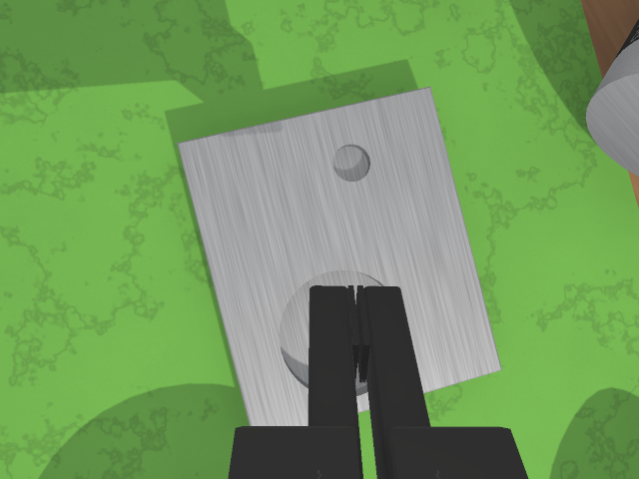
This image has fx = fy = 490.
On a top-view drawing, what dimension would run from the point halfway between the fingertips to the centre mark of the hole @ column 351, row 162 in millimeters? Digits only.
41
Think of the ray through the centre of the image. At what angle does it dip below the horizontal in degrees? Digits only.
83
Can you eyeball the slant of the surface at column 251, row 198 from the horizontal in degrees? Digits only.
0
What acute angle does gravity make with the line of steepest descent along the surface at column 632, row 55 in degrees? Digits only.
3
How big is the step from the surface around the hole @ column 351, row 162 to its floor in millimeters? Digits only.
4
